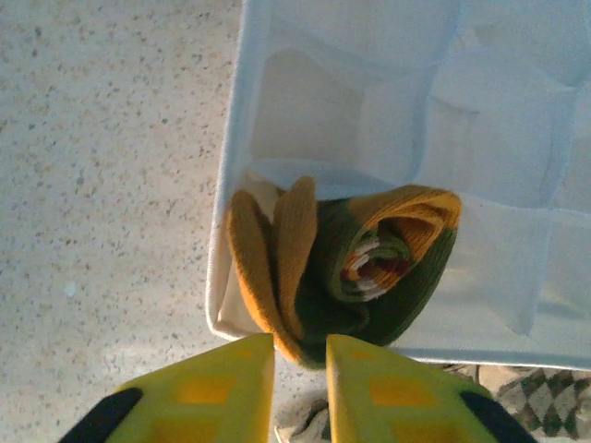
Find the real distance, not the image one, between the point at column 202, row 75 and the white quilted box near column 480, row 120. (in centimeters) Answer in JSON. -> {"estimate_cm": 18.6}
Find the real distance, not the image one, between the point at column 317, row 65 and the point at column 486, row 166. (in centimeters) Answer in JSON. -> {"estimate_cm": 13.4}
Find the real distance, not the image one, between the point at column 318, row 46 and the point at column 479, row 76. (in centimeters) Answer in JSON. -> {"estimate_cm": 10.5}
